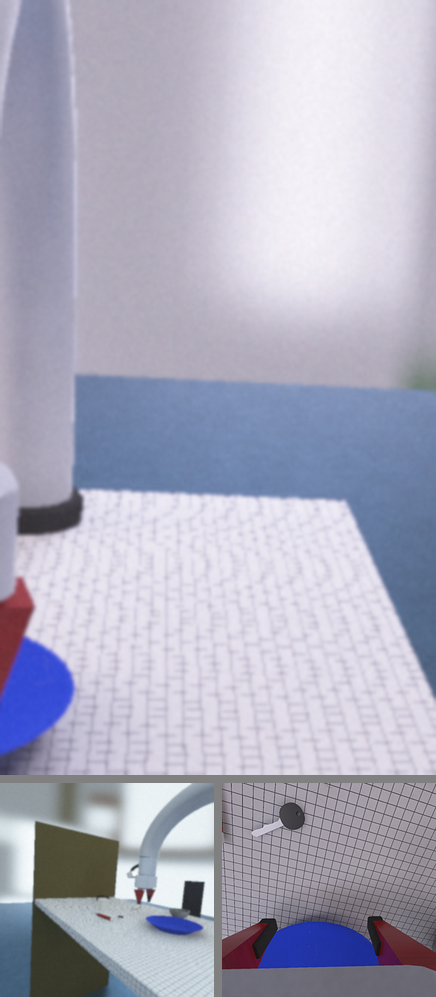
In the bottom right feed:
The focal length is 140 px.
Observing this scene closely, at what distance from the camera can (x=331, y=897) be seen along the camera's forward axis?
0.175 metres

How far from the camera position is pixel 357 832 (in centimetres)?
14.4

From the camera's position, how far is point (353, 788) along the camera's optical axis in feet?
0.427

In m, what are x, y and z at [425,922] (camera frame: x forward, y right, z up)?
(0.182, 0.135, -0.045)

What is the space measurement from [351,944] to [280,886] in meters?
0.123

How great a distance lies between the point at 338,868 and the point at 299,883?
0.051 meters

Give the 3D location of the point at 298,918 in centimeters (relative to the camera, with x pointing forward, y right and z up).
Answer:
(18.9, -4.0, -3.9)

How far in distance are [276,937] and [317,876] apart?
9.0 cm

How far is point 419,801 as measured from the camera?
130 millimetres

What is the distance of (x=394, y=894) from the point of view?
0.554ft

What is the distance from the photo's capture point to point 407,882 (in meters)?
0.162

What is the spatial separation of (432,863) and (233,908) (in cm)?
25.1

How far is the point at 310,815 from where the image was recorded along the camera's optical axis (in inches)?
5.56

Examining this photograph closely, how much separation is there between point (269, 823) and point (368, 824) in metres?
0.102

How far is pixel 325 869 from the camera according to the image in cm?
16.1

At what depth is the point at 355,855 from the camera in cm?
15.3

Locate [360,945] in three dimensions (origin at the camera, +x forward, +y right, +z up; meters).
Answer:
(0.183, 0.043, -0.075)
